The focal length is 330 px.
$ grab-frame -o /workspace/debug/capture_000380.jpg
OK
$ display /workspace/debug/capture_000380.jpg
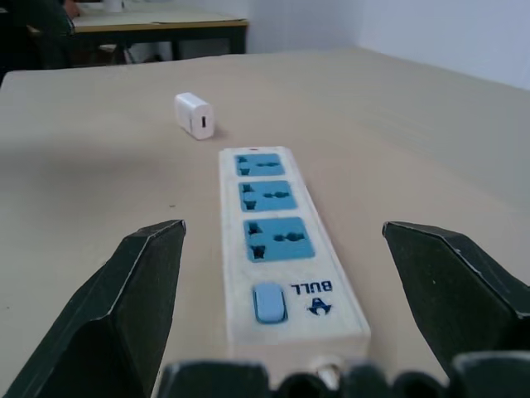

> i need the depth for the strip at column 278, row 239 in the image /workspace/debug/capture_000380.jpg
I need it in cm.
approximately 17.9 centimeters
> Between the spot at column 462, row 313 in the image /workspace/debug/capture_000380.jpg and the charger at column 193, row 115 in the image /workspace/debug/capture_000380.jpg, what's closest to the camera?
the spot at column 462, row 313 in the image /workspace/debug/capture_000380.jpg
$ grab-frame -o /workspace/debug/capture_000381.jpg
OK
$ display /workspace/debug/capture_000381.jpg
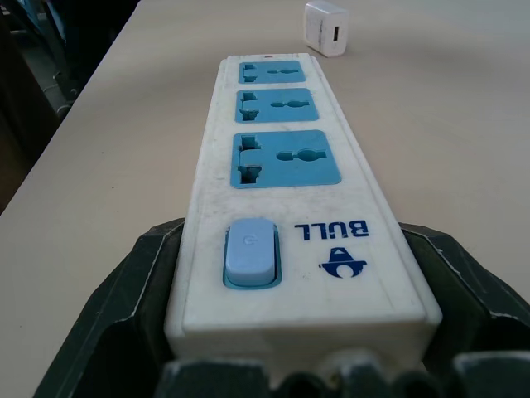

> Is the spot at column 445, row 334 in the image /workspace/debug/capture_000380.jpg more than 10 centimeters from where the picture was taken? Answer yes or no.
no
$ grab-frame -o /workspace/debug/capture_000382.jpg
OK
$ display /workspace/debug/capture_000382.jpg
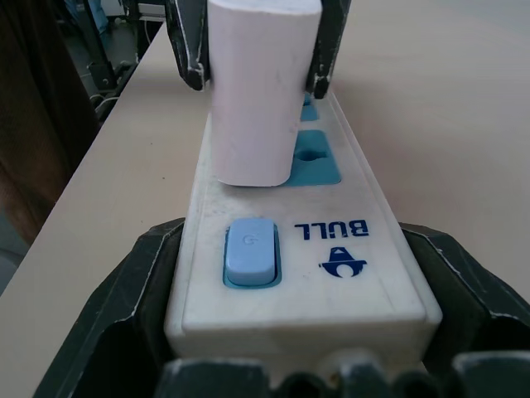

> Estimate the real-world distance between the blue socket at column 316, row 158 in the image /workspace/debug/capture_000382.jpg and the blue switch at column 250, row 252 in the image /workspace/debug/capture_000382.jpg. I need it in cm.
approximately 4.7 centimeters
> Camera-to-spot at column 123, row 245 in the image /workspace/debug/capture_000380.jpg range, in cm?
approximately 7.4 centimeters
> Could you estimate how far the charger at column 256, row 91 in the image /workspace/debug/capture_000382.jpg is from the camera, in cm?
approximately 7.4 centimeters
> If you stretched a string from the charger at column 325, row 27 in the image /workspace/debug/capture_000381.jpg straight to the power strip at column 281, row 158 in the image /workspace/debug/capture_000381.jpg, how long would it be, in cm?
approximately 20.8 centimeters
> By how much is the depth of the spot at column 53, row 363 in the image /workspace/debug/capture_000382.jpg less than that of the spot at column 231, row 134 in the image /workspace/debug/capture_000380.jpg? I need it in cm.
33.6 centimeters
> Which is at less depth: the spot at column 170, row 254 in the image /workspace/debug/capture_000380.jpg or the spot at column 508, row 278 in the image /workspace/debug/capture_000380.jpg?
the spot at column 508, row 278 in the image /workspace/debug/capture_000380.jpg
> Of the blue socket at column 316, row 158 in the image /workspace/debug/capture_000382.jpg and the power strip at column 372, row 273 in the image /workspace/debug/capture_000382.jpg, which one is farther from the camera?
the blue socket
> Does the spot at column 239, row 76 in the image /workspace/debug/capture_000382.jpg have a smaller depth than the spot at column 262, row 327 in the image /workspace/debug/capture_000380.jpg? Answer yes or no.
yes
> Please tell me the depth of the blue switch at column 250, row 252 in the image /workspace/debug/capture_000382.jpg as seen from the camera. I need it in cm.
approximately 7.2 centimeters
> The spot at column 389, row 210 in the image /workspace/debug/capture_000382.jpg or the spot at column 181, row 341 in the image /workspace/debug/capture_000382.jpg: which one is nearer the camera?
the spot at column 181, row 341 in the image /workspace/debug/capture_000382.jpg
